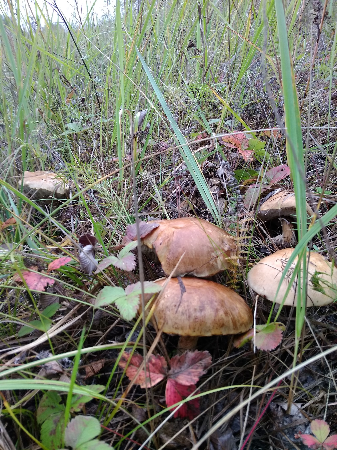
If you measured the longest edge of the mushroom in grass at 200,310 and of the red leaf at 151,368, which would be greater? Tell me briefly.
The mushroom in grass, in real size.
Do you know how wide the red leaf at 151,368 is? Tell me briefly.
My estimate is 0.026 meters.
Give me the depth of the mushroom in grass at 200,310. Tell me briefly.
Roughly 0.248 meters.
